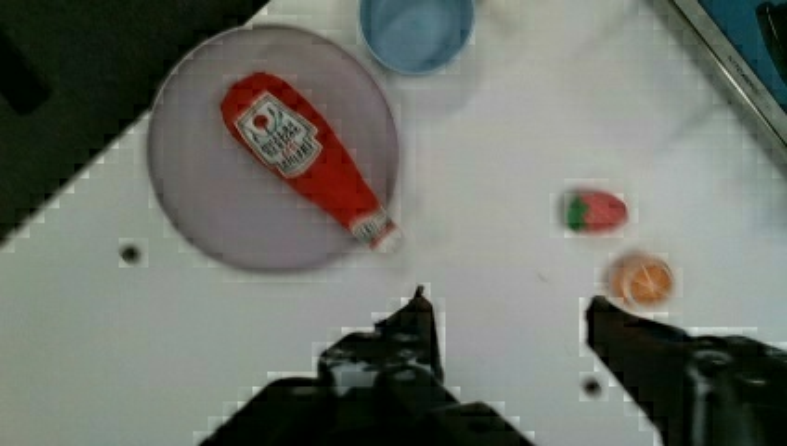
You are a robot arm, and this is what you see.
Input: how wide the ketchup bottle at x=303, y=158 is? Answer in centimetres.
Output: 6.0 centimetres
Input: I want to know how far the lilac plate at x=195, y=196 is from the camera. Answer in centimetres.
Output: 55.5 centimetres
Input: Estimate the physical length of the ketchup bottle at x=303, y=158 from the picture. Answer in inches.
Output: 8.5 inches
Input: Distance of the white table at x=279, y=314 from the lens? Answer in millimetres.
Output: 579 millimetres
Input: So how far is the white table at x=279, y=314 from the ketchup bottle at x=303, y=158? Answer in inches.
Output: 6.5 inches
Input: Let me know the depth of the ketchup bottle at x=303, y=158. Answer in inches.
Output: 20.6 inches
